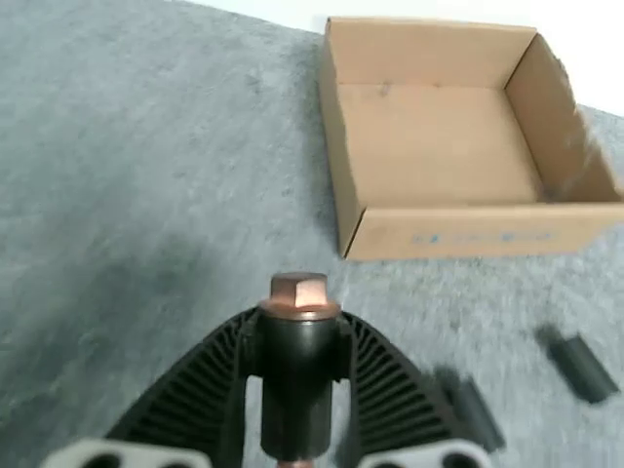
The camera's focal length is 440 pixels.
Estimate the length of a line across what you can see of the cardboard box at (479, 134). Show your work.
Physical span ≈ 16.4 cm
Edge pixels: (327, 139), (589, 131)
Span in pixels = √((589 − 327)² + (139 − 131)²) = 262 px
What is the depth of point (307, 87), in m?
0.332
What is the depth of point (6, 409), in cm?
19.8
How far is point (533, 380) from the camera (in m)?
0.241
